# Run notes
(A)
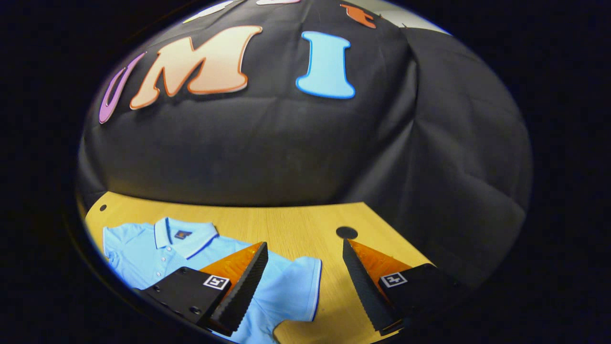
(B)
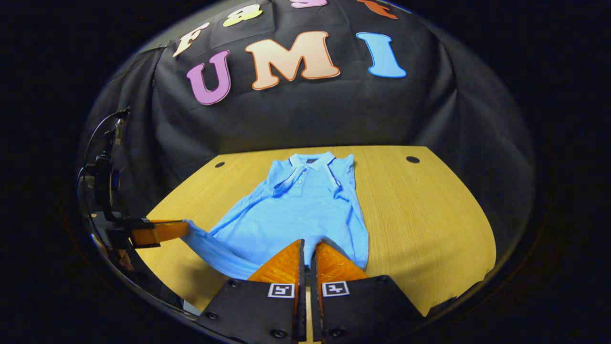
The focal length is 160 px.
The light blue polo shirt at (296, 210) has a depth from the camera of 347 millimetres.
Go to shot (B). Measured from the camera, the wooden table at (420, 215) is 263 millimetres away.
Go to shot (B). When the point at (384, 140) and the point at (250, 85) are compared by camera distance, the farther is the point at (384, 140).
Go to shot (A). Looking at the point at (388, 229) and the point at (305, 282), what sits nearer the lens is the point at (305, 282).
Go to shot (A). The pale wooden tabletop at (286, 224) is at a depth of 344 millimetres.
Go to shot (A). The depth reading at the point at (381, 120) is 430 millimetres.
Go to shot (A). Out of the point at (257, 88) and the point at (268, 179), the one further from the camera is the point at (268, 179).
